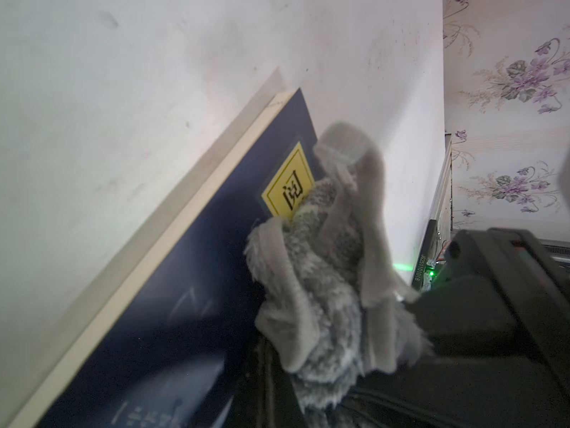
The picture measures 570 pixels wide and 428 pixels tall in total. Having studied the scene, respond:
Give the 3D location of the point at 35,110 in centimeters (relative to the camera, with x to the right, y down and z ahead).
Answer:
(-5.1, -2.0, 4.5)

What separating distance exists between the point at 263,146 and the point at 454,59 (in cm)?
54.7

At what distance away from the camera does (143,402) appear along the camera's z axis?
6.3cm

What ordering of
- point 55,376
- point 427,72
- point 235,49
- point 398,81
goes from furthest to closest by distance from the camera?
point 427,72
point 398,81
point 235,49
point 55,376

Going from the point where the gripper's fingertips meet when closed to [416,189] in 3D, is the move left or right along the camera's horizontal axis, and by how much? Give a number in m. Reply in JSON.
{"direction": "right", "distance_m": 0.181}

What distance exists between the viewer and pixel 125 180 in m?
0.059

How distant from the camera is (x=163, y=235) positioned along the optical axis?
68 millimetres

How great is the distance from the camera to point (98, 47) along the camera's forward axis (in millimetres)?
52

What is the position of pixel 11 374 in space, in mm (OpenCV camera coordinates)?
(-58, 32, 47)

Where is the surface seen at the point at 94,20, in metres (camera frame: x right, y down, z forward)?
(-0.044, -0.041, 0.051)

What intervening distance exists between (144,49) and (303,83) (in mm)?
75

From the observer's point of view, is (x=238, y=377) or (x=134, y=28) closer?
(x=134, y=28)

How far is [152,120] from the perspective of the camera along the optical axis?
2.47 inches

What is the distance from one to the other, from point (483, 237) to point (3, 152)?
0.160 meters

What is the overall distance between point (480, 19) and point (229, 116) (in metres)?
0.545

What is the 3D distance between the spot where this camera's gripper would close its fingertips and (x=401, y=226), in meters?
0.244

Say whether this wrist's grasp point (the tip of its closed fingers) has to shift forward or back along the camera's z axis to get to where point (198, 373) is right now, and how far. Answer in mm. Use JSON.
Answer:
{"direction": "back", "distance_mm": 19}

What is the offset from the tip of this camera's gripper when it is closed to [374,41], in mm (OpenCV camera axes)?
(72, -167, 83)

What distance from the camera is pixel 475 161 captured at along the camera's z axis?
566 mm

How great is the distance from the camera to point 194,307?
0.072 metres

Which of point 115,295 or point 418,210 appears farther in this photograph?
point 418,210

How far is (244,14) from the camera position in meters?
0.084

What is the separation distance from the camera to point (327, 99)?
134mm

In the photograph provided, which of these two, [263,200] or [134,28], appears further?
[263,200]

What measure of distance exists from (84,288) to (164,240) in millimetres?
21

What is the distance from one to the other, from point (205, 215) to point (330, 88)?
0.342ft

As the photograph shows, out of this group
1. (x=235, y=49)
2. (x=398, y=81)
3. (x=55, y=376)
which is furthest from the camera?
(x=398, y=81)
